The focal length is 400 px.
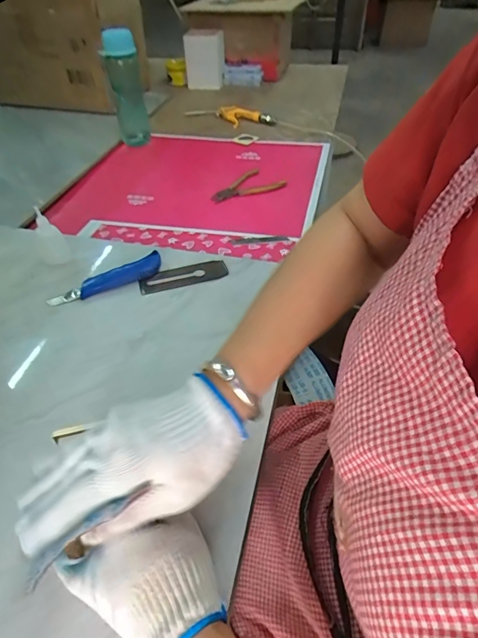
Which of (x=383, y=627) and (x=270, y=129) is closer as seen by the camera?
(x=383, y=627)

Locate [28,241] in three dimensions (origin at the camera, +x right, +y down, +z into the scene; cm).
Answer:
(-35.2, -12.9, 67.3)

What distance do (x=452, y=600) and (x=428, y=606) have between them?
0.011 meters

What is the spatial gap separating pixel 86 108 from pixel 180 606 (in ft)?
4.321

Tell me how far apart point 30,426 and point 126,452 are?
229 millimetres

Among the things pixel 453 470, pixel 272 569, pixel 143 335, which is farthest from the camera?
pixel 143 335

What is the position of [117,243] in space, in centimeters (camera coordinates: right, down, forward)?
(-20.8, -12.9, 69.3)

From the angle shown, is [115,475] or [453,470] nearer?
[453,470]

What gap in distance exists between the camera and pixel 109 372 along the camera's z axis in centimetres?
49.2

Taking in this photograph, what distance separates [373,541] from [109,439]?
0.572 ft

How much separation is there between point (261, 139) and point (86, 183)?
43.4cm

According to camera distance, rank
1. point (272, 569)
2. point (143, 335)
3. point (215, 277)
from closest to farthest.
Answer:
1. point (272, 569)
2. point (143, 335)
3. point (215, 277)

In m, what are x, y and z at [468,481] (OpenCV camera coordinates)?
(0.081, 0.058, 0.143)

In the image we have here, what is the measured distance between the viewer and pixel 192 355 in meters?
0.507

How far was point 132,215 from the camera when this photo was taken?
818 millimetres

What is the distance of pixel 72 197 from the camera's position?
0.835m

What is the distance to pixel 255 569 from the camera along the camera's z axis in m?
0.393

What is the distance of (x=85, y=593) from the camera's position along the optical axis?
1.022 ft

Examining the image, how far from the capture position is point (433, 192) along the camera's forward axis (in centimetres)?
24.4

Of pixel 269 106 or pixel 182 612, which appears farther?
pixel 269 106

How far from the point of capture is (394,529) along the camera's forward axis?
0.167 m

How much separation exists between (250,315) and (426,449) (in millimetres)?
193

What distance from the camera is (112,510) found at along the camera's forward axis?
254 millimetres
